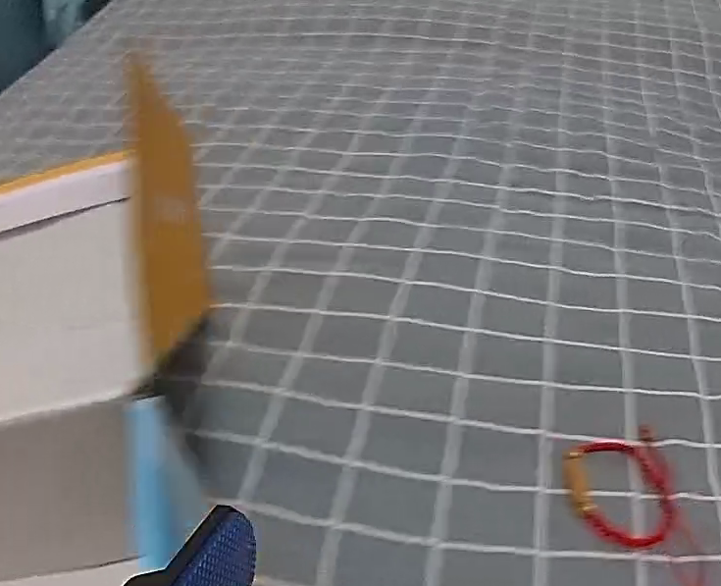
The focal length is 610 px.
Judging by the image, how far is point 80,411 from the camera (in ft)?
0.62

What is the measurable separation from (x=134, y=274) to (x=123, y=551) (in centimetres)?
14.6

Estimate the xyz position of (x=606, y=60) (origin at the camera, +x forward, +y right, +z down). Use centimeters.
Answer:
(69.6, 30.3, -31.0)

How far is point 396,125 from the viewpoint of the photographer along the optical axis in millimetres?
594

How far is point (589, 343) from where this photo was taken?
1.171 feet

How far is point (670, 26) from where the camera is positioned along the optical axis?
74.1 cm

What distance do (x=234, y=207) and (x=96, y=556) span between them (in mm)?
310

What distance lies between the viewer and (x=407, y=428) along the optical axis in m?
0.32

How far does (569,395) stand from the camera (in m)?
0.33

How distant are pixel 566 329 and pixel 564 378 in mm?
43

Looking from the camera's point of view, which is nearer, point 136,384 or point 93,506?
point 136,384

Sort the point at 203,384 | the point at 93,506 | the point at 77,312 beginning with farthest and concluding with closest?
the point at 77,312
the point at 203,384
the point at 93,506

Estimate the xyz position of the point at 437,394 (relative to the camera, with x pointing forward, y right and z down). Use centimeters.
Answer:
(33.3, 4.3, 5.7)

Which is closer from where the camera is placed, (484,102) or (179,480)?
(179,480)

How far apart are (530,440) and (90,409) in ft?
0.72

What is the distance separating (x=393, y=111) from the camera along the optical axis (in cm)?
61.6

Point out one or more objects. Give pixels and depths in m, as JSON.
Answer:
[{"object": "gold tube", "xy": [580, 483], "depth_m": 0.277}]

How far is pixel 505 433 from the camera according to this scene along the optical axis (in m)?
0.31
